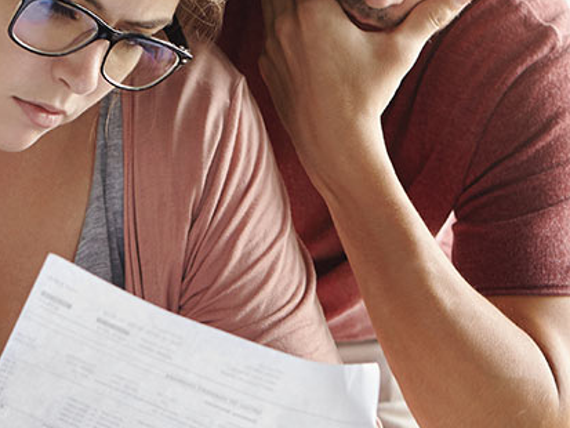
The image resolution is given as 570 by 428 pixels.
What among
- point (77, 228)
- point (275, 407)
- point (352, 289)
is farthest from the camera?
point (352, 289)

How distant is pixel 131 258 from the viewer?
1.25 m

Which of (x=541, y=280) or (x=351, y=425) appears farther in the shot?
(x=541, y=280)

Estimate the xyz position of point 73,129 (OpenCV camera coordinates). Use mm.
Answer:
(-171, -69, 1307)

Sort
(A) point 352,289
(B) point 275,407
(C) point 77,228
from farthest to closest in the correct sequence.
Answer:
(A) point 352,289
(C) point 77,228
(B) point 275,407

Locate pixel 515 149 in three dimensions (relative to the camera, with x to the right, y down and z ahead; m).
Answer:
(0.20, -0.06, 1.43)

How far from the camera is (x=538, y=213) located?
56.0 inches

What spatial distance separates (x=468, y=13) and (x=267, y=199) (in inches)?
12.5

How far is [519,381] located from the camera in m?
1.32

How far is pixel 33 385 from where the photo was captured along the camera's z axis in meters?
1.06

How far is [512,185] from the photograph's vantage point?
143 cm

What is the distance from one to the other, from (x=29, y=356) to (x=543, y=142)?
0.56 metres

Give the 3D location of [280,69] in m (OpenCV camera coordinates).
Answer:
(0.00, -0.12, 1.41)

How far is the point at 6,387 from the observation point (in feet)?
3.48

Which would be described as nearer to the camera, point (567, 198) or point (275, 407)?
point (275, 407)

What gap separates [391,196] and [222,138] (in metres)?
0.16

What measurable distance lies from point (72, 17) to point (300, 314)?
11.0 inches

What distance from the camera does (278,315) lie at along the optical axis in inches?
47.5

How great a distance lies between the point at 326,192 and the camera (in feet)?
4.50

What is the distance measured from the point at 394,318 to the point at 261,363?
271 mm

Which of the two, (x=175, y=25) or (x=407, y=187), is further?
(x=407, y=187)

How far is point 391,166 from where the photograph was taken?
139 cm

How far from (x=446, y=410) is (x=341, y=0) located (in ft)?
1.18
